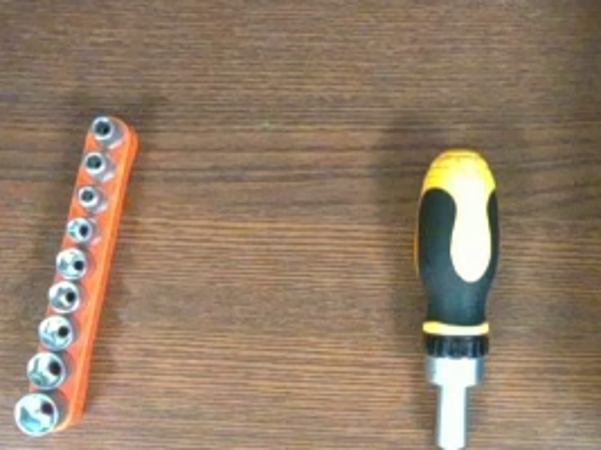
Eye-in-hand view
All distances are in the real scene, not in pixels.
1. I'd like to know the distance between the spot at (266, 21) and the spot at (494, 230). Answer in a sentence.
I'd say 123 millimeters.
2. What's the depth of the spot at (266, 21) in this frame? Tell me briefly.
Approximately 299 millimeters.
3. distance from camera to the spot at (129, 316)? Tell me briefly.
About 290 millimeters from the camera.
